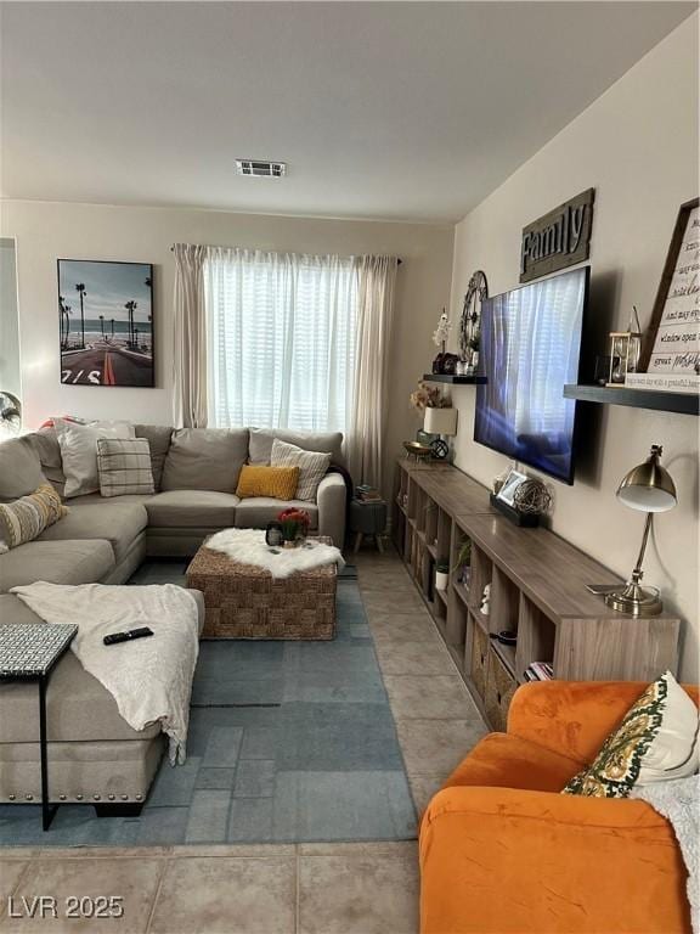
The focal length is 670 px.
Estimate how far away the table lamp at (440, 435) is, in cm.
480.9
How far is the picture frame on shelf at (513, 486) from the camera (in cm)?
323.6
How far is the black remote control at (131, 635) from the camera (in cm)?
229.1
